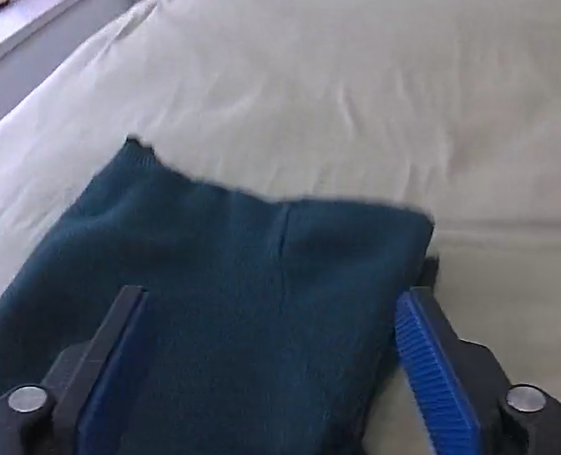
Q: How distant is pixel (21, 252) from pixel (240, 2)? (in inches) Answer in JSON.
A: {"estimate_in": 23.3}
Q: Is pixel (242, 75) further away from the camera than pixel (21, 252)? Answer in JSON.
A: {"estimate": true}
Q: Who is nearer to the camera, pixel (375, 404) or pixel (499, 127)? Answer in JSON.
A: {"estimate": "pixel (375, 404)"}
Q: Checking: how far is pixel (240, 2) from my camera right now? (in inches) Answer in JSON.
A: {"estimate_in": 31.9}
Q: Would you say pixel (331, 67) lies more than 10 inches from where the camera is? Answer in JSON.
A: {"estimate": true}
